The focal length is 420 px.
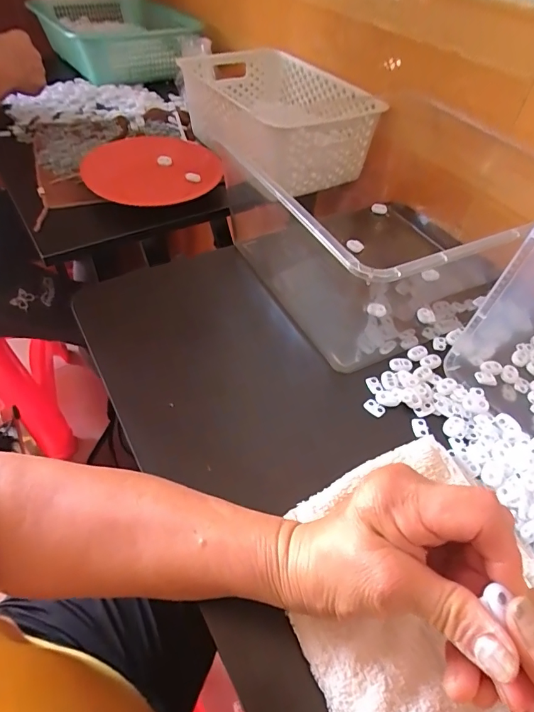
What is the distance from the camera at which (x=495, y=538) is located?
0.189m

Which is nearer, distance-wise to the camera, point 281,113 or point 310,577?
point 310,577

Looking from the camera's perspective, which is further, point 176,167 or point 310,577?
point 176,167

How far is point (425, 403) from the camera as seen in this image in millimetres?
393

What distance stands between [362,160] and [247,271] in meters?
0.302

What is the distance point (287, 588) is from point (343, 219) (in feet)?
1.783

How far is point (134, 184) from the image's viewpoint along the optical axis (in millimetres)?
681

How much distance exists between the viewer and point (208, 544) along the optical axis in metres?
0.247

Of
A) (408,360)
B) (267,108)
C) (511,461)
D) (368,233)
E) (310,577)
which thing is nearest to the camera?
(310,577)

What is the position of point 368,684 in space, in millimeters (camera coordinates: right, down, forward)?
(57, 184, 237)

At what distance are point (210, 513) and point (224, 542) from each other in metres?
0.022

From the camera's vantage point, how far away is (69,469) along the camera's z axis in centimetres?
29.0

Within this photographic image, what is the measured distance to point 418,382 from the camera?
407mm

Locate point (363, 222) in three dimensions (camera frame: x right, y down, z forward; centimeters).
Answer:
(14.6, -20.3, 64.2)

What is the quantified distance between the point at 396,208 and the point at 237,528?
54.3cm

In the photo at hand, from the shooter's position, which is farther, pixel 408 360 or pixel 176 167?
pixel 176 167

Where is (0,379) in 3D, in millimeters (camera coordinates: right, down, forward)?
(-624, 55, 990)

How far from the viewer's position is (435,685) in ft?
0.797

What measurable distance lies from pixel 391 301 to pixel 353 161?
28.0cm

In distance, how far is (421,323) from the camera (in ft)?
1.532

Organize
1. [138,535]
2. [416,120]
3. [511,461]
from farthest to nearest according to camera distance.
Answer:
1. [416,120]
2. [511,461]
3. [138,535]

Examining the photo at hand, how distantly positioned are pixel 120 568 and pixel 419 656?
187mm

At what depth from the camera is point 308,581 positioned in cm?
22.3
